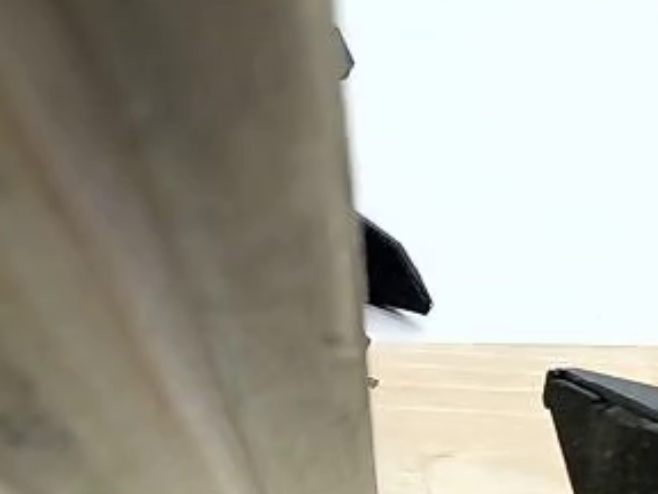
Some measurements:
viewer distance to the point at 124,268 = 48 millimetres.
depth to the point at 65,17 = 39 millimetres.
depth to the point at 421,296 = 301 millimetres.
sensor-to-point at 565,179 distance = 405 millimetres.
